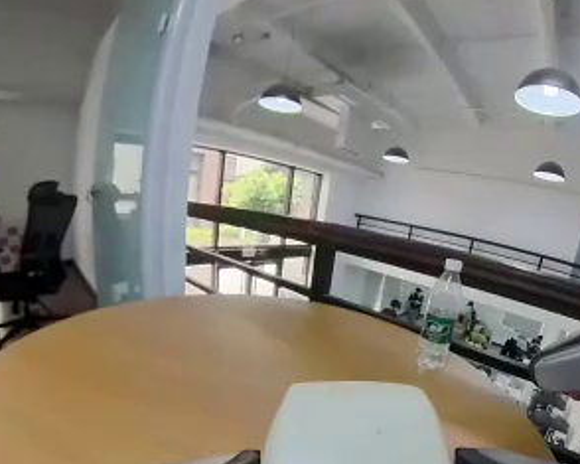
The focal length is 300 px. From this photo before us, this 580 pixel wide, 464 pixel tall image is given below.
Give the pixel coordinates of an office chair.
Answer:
(40, 226)

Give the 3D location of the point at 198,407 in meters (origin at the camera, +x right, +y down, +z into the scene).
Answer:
(-0.140, 0.240, 0.374)

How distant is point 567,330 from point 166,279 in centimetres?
663.7

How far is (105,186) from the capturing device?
5.388ft

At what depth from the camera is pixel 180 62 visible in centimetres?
121.6

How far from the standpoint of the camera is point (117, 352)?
0.506 meters

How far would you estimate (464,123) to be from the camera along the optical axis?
5.525m

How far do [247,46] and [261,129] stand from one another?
1314 millimetres

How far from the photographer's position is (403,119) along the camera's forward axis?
5.870m

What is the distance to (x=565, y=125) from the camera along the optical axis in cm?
420.3

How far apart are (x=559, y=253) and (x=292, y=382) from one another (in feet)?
21.261

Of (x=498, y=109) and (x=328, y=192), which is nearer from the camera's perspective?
(x=498, y=109)

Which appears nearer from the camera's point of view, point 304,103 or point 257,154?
point 304,103

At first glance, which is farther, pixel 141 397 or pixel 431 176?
pixel 431 176

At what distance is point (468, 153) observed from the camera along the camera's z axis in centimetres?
552.4

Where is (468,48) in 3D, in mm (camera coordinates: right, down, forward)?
(2251, -2661, 3473)

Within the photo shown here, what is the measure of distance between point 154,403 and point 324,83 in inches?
217.90

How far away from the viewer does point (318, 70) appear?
4.744 meters
